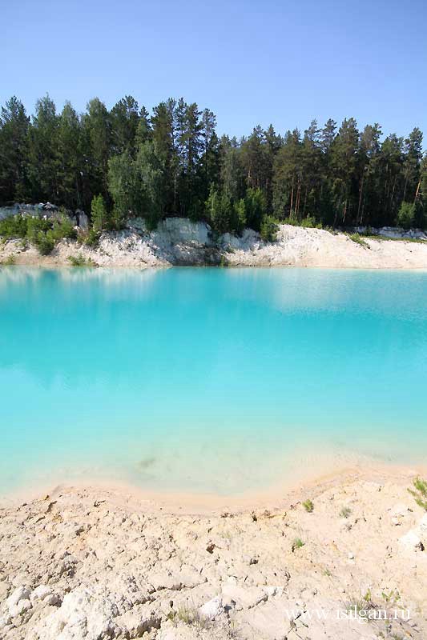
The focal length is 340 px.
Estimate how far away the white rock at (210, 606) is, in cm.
309.0
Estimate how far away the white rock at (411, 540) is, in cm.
424.2
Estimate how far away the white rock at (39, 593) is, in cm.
339.8
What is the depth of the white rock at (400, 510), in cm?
503.9
